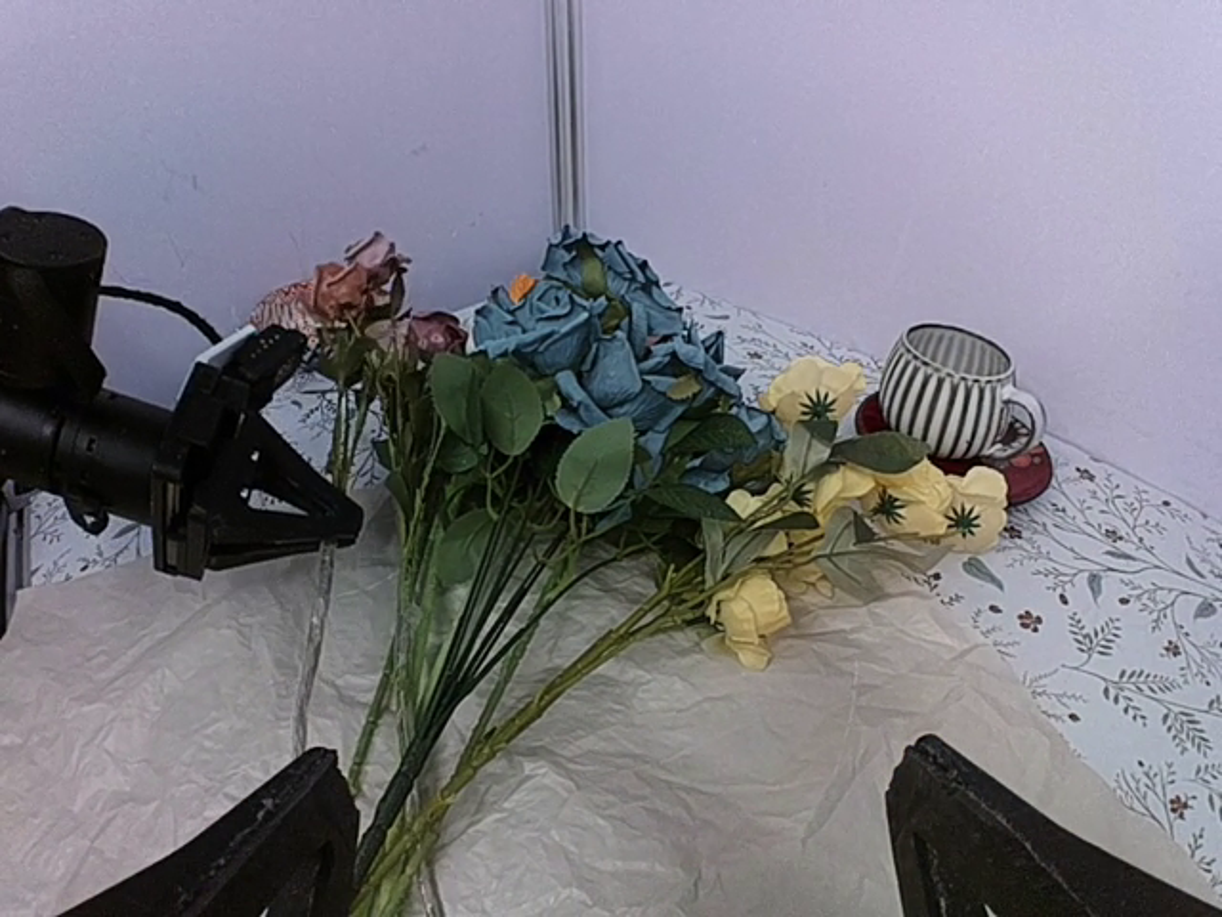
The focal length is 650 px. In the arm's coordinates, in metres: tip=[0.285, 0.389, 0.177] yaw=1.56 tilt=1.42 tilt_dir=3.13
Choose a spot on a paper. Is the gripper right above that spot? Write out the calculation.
Paper: pixel (694, 784)
Where the gripper would land: below the image
Offset right in the image ~ 0.027 m
Offset up in the image ~ 0.082 m
Image right, in the arm's axes = (cos(yaw), sin(yaw)) = (cos(1.56), sin(1.56)) = (0.011, 1.000)
Image up, in the arm's axes = (-sin(yaw), cos(yaw)) = (-1.000, 0.011)
Move = offset right * image right + offset up * image up = 0.027 * (0.011, 1.000) + 0.082 * (-1.000, 0.011) = (-0.082, 0.028) m
Goal = tip + move = (0.285, 0.389) + (-0.082, 0.028) = (0.203, 0.417) m
Distance to move = sqrt((-0.082)**2 + 0.028**2) = 0.087 m
Lined up (within 0.02 m)? 0.087 >= 0.02, so no
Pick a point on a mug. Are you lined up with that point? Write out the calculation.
Mug: pixel (948, 392)
Where the gripper would land: below the image
Offset right in the image ~ 0.219 m
Offset up in the image ~ 0.296 m
Image right, in the arm's axes = (cos(yaw), sin(yaw)) = (cos(1.56), sin(1.56)) = (0.011, 1.000)
Image up, in the arm's axes = (-sin(yaw), cos(yaw)) = (-1.000, 0.011)
Move = offset right * image right + offset up * image up = 0.219 * (0.011, 1.000) + 0.296 * (-1.000, 0.011) = (-0.294, 0.222) m
Goal = tip + move = (0.285, 0.389) + (-0.294, 0.222) = (-0.009, 0.611) m
Distance to move = sqrt((-0.294)**2 + 0.222**2) = 0.368 m
Lined up (within 0.02 m)? 0.368 >= 0.02, so no
